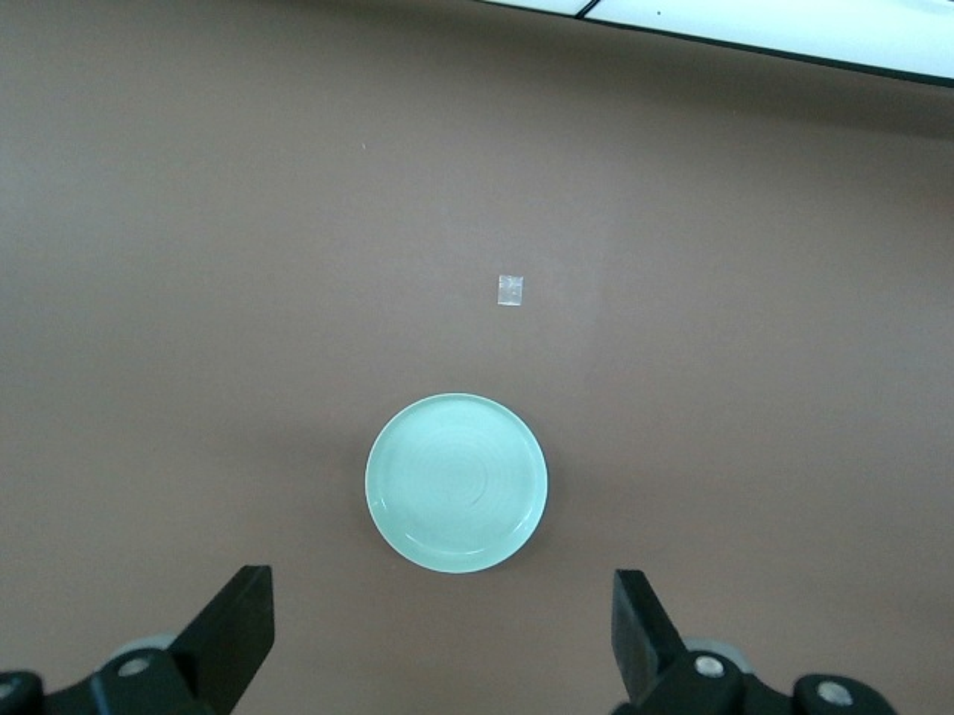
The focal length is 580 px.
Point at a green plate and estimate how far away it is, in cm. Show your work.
Location: (455, 477)
Edges: (365, 483), (546, 483)
Apparent size = 546 - 365 = 181 px
True size ≈ 18.4 cm
Distance from the camera = focal length · true size / apparent size = 580 · 18.4 / 181 = 59.0 cm
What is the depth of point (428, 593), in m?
0.606
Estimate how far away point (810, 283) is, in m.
0.589
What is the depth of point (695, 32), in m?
0.583
